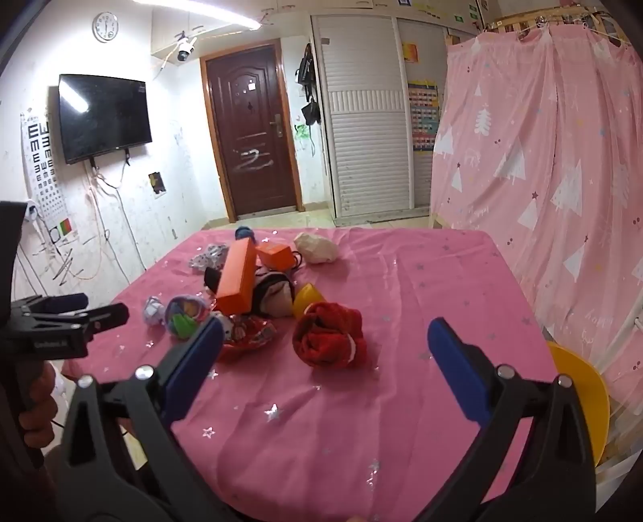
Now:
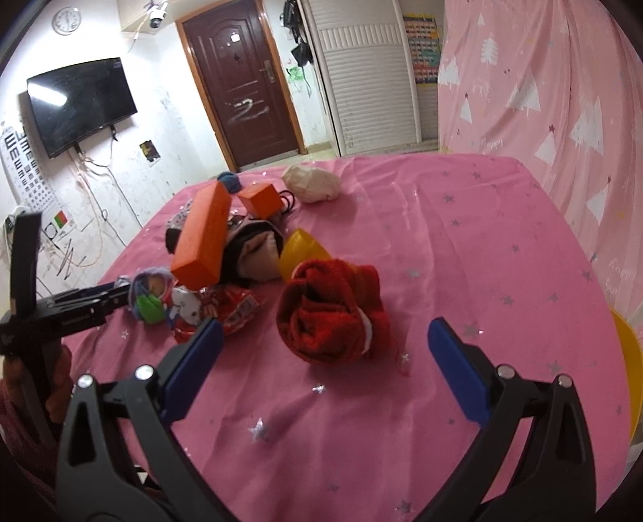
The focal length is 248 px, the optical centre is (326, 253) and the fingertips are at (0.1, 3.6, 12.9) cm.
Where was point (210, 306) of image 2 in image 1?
[240, 328]
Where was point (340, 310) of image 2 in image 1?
[336, 332]
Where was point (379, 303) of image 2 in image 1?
[361, 334]
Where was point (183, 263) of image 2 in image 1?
[226, 294]
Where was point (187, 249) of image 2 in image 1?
[230, 285]
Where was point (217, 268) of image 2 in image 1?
[249, 302]
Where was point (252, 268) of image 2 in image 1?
[271, 306]
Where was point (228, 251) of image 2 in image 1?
[256, 291]
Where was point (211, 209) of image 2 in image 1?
[246, 259]
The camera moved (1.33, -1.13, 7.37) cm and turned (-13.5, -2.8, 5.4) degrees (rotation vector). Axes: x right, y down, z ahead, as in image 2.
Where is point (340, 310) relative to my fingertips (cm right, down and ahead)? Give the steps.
Match in image 1: (336, 332)
Lens distortion: too large to triangulate
Depth ≈ 11.3 cm
Right of the camera = (x − centre x) × depth ÷ focal length = (340 − 326) × 11.3 ÷ 248 = 0.6 cm
Down from the camera = (y − centre y) × depth ÷ focal length = (310 − 253) × 11.3 ÷ 248 = 2.6 cm
From the fingertips = (right, down, depth) − fingertips = (0.6, 2.6, 11.3) − (0.1, 3.6, 12.9) = (0.5, -1.0, -1.6) cm
If I closed now, would that point be between the fingertips? maybe
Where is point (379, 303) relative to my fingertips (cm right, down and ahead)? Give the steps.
Match in image 1: (361, 334)
Lens distortion: too large to triangulate
Depth ≈ 12.2 cm
Right of the camera = (x − centre x) × depth ÷ focal length = (379 − 326) × 12.2 ÷ 248 = 2.6 cm
Down from the camera = (y − centre y) × depth ÷ focal length = (303 − 253) × 12.2 ÷ 248 = 2.5 cm
From the fingertips = (right, down, depth) − fingertips = (2.6, 2.5, 12.2) − (0.1, 3.6, 12.9) = (2.5, -1.1, -0.7) cm
If I closed now, would that point be between the fingertips? maybe
